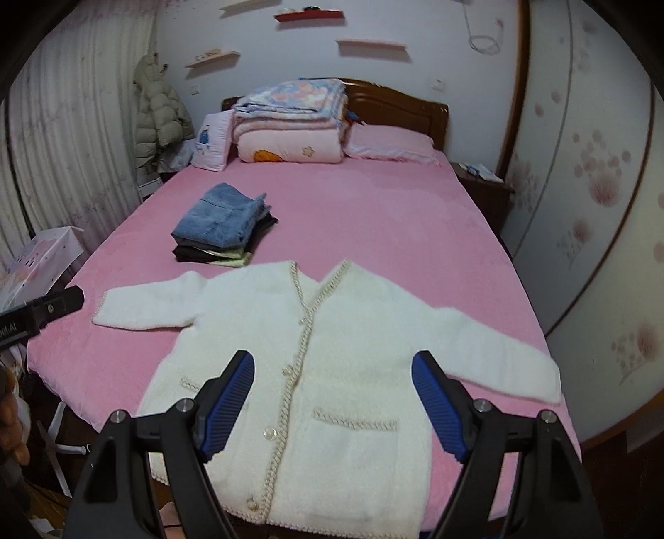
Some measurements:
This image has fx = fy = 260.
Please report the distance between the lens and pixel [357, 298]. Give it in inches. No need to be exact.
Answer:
24 in
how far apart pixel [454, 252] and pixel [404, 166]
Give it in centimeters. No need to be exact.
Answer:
84 cm
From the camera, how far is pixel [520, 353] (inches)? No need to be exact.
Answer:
19 in
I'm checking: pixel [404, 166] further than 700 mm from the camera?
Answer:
yes
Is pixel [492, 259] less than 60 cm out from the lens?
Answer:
no
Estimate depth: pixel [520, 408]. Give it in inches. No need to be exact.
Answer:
16 in
